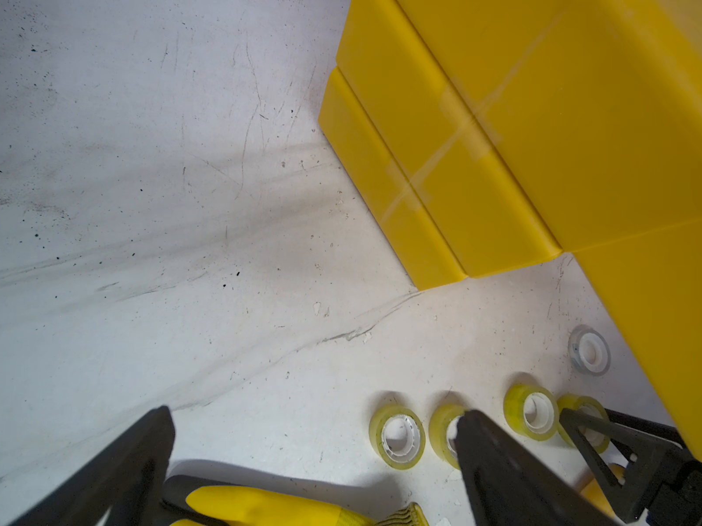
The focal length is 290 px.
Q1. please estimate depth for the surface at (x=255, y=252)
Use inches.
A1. Estimated at 10.8 in.

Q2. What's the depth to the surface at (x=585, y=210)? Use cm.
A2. Its depth is about 15.3 cm.

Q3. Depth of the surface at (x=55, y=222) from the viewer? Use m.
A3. Estimated at 0.226 m.

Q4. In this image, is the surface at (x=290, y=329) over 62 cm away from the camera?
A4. no

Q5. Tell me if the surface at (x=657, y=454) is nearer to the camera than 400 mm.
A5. yes

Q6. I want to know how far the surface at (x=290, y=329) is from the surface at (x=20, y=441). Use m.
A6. That's roughly 0.211 m.

